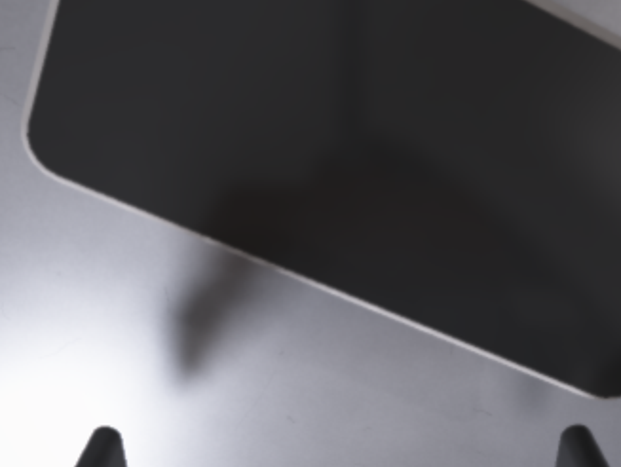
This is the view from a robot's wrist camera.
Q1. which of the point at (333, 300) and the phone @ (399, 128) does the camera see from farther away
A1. The point at (333, 300).

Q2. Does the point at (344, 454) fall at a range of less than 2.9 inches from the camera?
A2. No.

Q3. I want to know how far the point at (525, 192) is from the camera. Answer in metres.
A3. Approx. 0.126 metres.

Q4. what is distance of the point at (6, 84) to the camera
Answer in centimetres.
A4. Approx. 13.2 centimetres.

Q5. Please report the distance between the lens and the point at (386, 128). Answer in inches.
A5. Approx. 4.8 inches.

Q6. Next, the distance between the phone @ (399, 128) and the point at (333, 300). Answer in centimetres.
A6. Approx. 4.5 centimetres.

